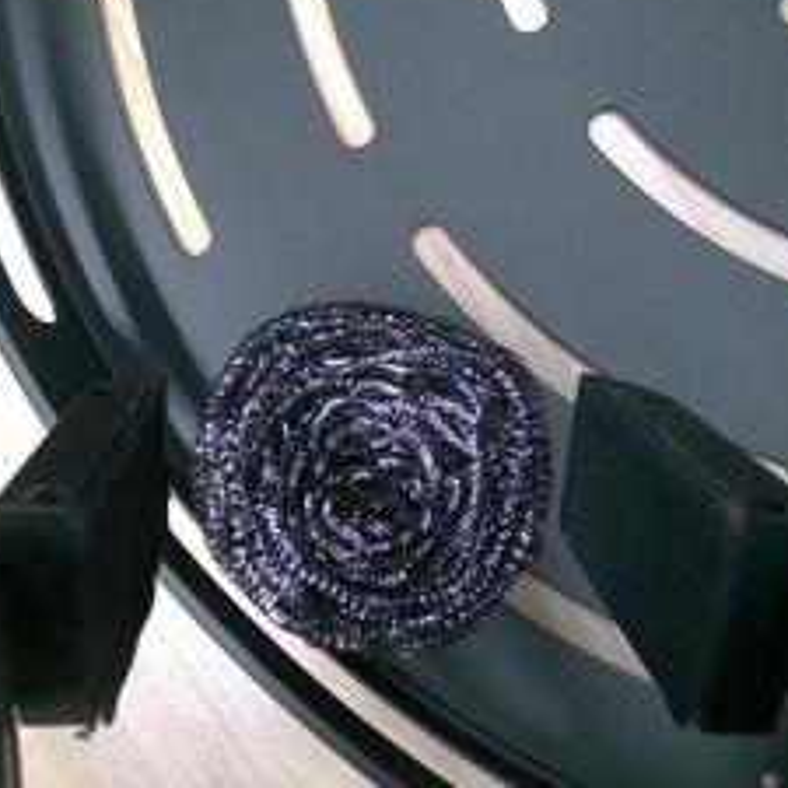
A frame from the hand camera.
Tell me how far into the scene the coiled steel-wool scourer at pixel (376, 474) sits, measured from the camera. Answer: roughly 9.5 centimeters
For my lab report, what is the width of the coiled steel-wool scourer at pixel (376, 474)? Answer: roughly 4.5 centimeters
